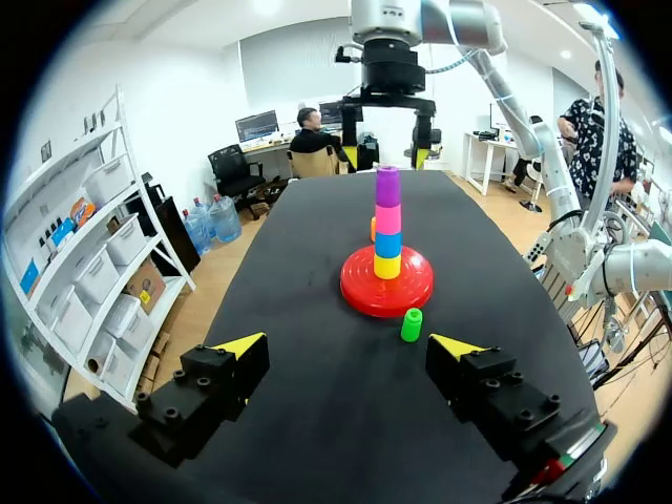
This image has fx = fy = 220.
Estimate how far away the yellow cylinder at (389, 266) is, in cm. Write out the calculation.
True span ≈ 4.5 cm
Edge pixels: (374, 266), (400, 266)
Span in the image = 400 − 374 = 26 px
Depth = focal length × true span ÷ span in the image = 220 × 4.5 ÷ 26 = 38.1 cm
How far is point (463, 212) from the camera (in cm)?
60.0
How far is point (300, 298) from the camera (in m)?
0.40
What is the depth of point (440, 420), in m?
0.20
